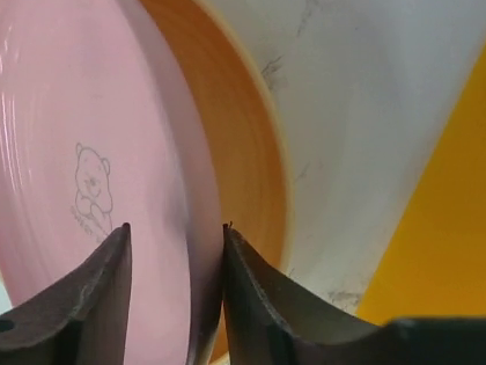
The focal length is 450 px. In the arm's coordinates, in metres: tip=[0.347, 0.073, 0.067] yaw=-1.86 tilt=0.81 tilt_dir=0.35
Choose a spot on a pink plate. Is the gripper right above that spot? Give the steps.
Pink plate: pixel (89, 145)
Where the gripper would land: (234, 204)
Gap right in the image ~ -0.062 m
Gap up in the image ~ 0.022 m
Image right, in the arm's axes = (cos(yaw), sin(yaw)) = (cos(-1.86), sin(-1.86)) = (-0.285, -0.958)
Image up, in the arm's axes = (-sin(yaw), cos(yaw)) = (0.958, -0.285)
Move = gap right * image right + gap up * image up = -0.062 * (-0.285, -0.958) + 0.022 * (0.958, -0.285) = (0.039, 0.053) m
Target = tip + move = (0.347, 0.073) + (0.039, 0.053) = (0.386, 0.126) m
Distance to move = sqrt(0.039**2 + 0.053**2) = 0.066 m
Lined up (within 0.02 m)? 0.066 >= 0.02, so no
